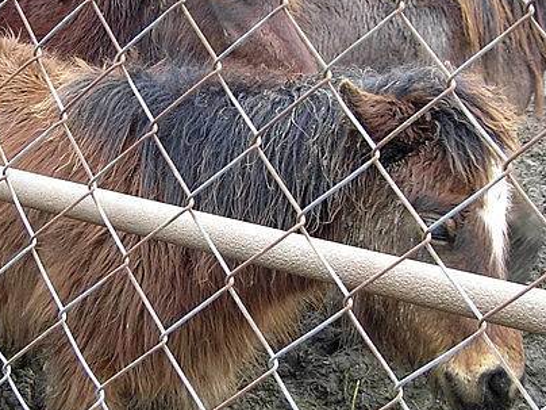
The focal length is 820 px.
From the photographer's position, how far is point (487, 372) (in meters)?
2.31

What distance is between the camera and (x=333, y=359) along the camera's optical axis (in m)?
4.44

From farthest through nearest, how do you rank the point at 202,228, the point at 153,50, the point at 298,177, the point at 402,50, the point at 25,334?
the point at 402,50 > the point at 153,50 > the point at 25,334 > the point at 298,177 > the point at 202,228

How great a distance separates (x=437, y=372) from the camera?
2394 millimetres

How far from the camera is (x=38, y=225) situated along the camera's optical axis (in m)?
2.57

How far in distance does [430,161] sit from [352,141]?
23 cm

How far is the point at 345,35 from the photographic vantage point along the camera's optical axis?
4.94m

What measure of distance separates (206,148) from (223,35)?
72.6 inches

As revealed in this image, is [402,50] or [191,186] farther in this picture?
[402,50]

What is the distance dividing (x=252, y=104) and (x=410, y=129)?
0.43m

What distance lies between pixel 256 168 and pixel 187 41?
196 cm

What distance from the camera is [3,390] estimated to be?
3.50 metres

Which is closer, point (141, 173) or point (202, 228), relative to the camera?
point (202, 228)

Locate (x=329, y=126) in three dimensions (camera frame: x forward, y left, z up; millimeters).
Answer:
(2203, -150, 210)

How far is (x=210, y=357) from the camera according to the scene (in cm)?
254

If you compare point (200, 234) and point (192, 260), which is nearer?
point (200, 234)

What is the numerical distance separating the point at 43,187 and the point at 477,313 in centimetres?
89

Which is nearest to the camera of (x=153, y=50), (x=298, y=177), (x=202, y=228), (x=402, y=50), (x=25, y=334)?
(x=202, y=228)

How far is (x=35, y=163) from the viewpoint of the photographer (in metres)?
2.59

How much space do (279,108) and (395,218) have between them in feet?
1.45

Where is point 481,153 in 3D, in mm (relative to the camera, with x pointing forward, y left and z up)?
(2225, -561, 138)

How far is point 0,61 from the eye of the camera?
307 cm

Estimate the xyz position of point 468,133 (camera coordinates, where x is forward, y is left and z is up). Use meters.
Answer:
(2.23, -0.53, 0.19)
